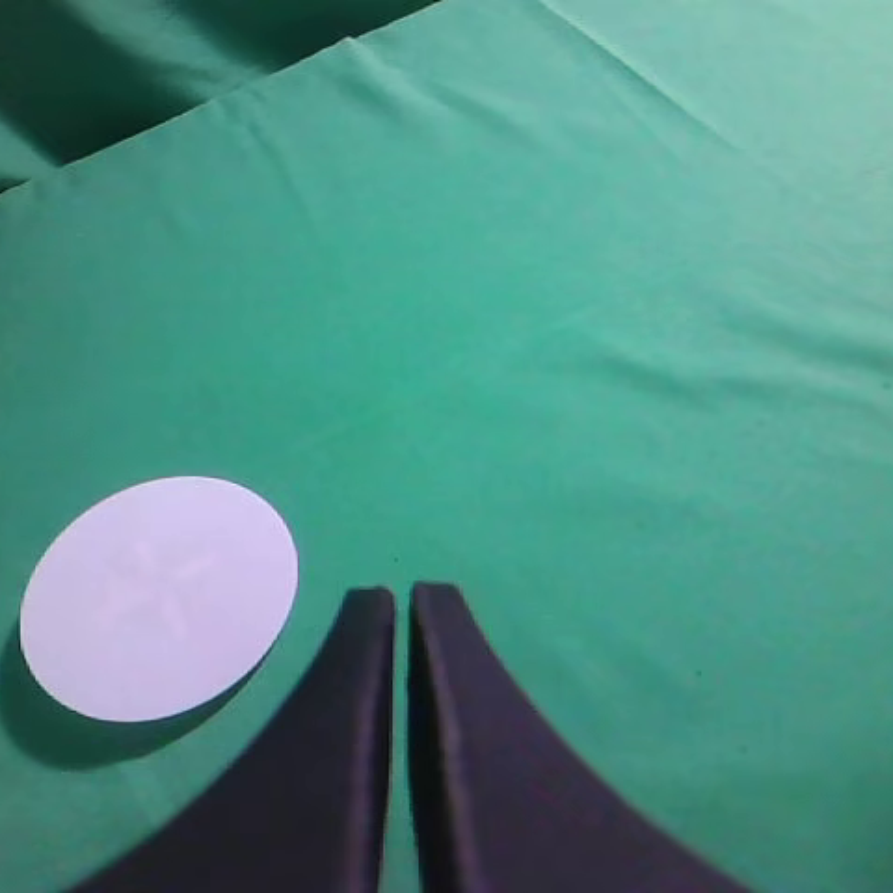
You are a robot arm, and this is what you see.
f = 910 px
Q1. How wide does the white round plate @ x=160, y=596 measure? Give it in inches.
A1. 4.7 in

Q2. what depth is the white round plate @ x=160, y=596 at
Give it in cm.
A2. 39.1 cm

